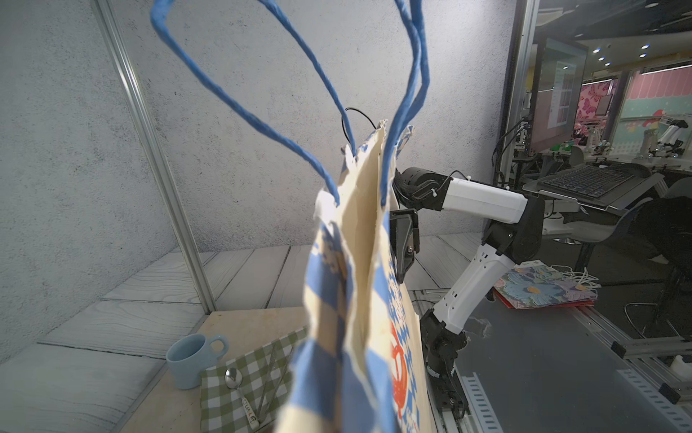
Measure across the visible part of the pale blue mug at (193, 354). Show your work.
Actual size: about 10.7 cm
Endpoints: (176, 341), (208, 367)
Apparent size = sqrt((208 - 176)^2 + (367 - 341)^2) = 41 px
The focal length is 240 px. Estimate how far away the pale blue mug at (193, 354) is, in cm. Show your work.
Depth = focal length * actual size / apparent size = 240 * 10.7 / 41 = 62.6 cm
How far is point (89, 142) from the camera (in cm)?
53.7
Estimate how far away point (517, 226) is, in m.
0.476
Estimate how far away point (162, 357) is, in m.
0.678
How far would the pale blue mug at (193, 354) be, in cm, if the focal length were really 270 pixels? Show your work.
Depth = focal length * actual size / apparent size = 270 * 10.7 / 41 = 70.5 cm
